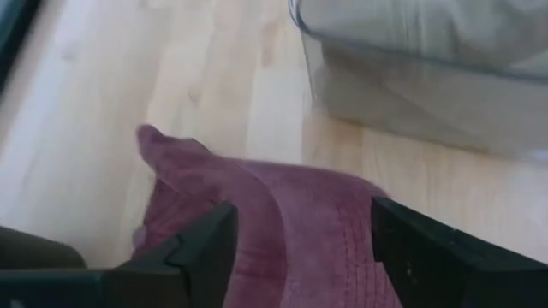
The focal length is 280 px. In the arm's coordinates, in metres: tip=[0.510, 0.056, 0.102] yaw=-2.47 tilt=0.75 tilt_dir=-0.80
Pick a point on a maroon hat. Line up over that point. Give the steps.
Maroon hat: pixel (314, 204)
Spot straight below the gripper: (302, 235)
Gap right in the picture ≈ 0.008 m
Gap up in the picture ≈ 0.017 m
Picture right, in the arm's axes = (cos(yaw), sin(yaw)) = (cos(-2.47), sin(-2.47)) = (-0.783, -0.622)
Picture up, in the arm's axes = (-sin(yaw), cos(yaw)) = (0.622, -0.783)
Move = gap right · picture right + gap up · picture up = 0.008 · (-0.783, -0.622) + 0.017 · (0.622, -0.783) = (0.004, -0.018) m
Target = tip + move = (0.510, 0.056) + (0.004, -0.018) = (0.514, 0.038) m
Distance to move = √(0.004² + (-0.018)²) = 0.018 m
Lined up before the move (within 0.02 m)? 0.018 < 0.02, so yes
